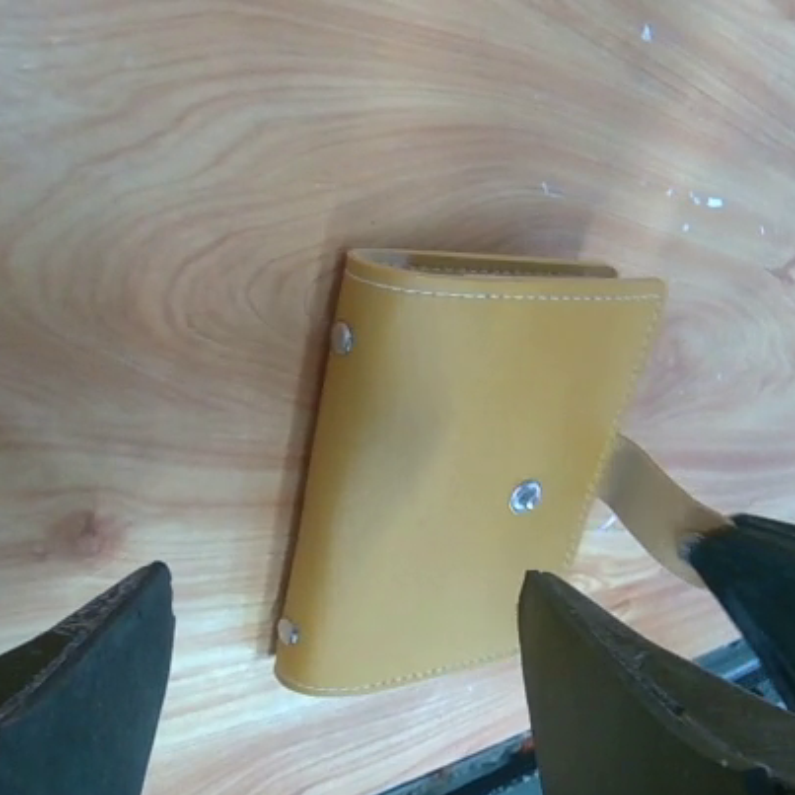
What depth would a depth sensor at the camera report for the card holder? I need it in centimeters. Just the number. 16.9
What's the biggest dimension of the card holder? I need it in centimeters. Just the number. 10.4
